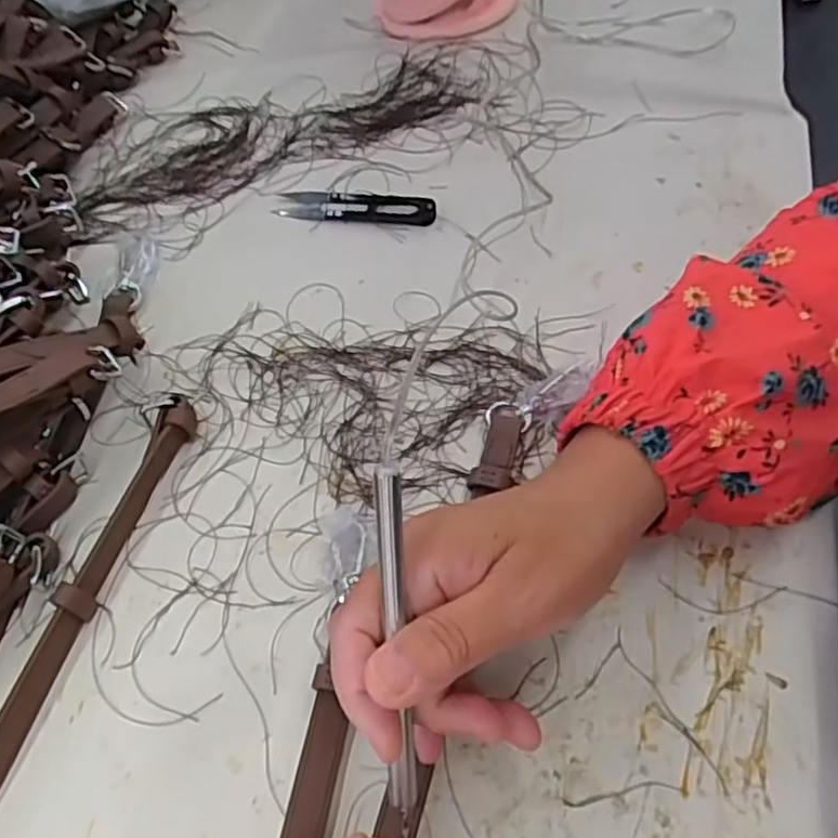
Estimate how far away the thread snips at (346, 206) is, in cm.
45.6
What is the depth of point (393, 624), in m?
0.240
